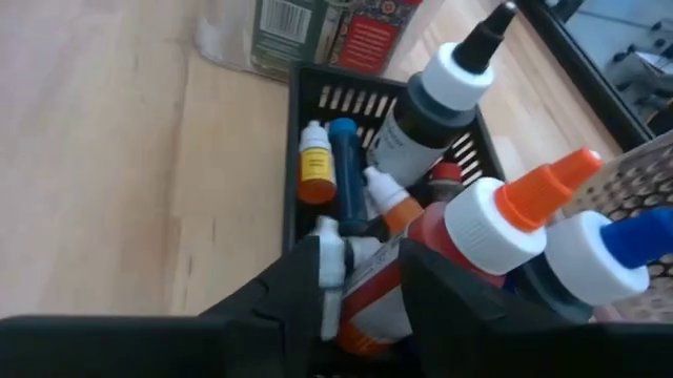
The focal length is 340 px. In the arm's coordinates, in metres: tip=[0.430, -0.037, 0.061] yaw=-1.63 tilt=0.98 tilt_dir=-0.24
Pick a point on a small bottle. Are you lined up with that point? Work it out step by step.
Small bottle: at (335, 275)
Where the gripper would land if lowered vertically: (343, 278)
Gap right in the image ≈ -0.003 m
Gap up in the image ≈ 0.001 m
Image right, in the arm's axes = (cos(yaw), sin(yaw)) = (cos(-1.63), sin(-1.63)) = (-0.059, -0.998)
Image up, in the arm's axes = (-sin(yaw), cos(yaw)) = (0.998, -0.059)
Move = gap right × image right + gap up × image up = -0.003 × (-0.059, -0.998) + 0.001 × (0.998, -0.059) = (0.001, 0.003) m
Goal = tip + move = (0.430, -0.037) + (0.001, 0.003) = (0.431, -0.034) m
Length of the move = √(0.001² + 0.003²) = 0.003 m
Lined up (within 0.02 m)? 0.003 < 0.02, so yes
